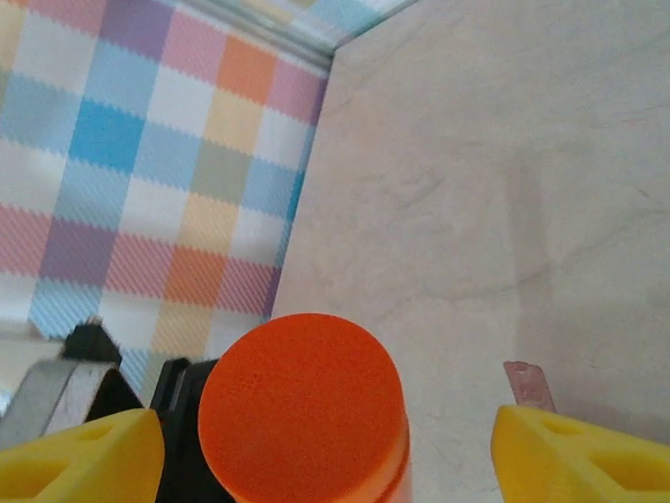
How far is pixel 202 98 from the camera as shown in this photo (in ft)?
2.342

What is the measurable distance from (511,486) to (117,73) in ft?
2.394

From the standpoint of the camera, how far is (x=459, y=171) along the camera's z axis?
1.457 feet

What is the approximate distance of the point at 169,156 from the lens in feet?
2.282

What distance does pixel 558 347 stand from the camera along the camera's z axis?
12.59 inches

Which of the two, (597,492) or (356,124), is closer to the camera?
(597,492)

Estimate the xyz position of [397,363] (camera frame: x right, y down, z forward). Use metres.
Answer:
(0.063, 0.112, 0.453)

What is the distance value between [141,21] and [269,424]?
0.728 m

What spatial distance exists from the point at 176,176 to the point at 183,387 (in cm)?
57.7

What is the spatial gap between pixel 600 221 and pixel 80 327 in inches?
12.58

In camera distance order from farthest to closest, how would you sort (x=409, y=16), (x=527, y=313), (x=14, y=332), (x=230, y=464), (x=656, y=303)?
(x=409, y=16)
(x=527, y=313)
(x=656, y=303)
(x=14, y=332)
(x=230, y=464)

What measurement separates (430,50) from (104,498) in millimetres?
554

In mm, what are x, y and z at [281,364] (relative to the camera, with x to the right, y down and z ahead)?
(-13, 27, 109)

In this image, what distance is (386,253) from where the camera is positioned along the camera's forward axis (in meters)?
0.512

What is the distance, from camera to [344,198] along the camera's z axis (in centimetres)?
61.7

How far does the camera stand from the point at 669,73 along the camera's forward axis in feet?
0.990

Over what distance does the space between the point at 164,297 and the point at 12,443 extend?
2.075 ft

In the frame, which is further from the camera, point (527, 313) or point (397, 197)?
point (397, 197)

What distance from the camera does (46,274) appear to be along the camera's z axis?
2.047ft

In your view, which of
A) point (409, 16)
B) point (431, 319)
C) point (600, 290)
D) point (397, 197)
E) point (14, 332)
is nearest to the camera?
point (14, 332)

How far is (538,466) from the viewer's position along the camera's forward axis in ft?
0.249

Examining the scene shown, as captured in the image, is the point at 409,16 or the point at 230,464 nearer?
the point at 230,464

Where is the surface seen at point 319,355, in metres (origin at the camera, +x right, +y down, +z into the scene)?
(-0.004, 0.025, 0.110)
